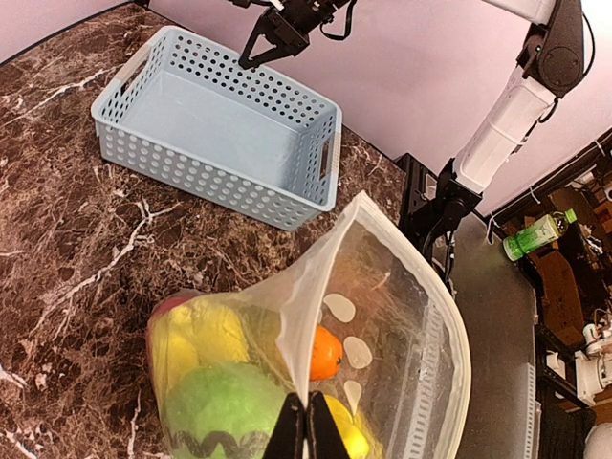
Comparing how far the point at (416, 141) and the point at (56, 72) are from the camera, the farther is the point at (416, 141).
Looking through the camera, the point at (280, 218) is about 16 in away.
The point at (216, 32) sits 24 in from the camera.
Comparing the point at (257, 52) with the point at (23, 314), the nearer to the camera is the point at (23, 314).
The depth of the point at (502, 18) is 17 in.
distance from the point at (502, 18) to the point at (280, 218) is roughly 21 in
